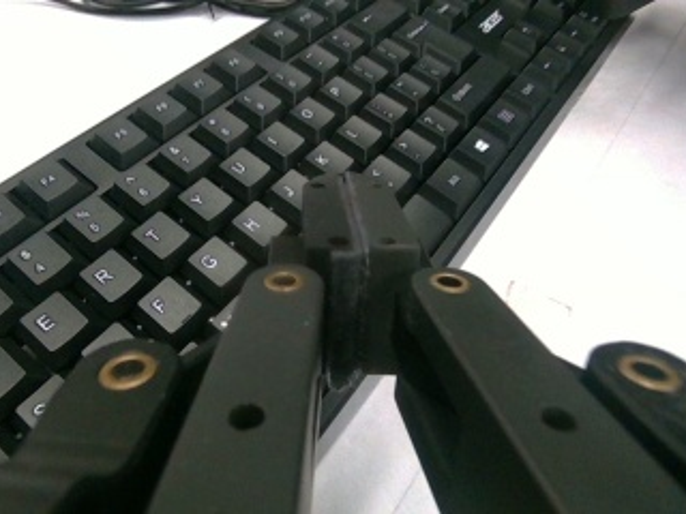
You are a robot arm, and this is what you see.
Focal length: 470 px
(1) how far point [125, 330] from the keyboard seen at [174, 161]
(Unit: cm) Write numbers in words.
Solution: six centimetres
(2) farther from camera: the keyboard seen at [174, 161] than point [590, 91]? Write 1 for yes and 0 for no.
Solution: 0
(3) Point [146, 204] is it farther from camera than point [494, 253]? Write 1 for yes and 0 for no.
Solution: 0
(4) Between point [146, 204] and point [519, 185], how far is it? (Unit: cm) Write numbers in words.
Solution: fifteen centimetres
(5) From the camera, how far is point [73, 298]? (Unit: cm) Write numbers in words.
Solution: thirteen centimetres
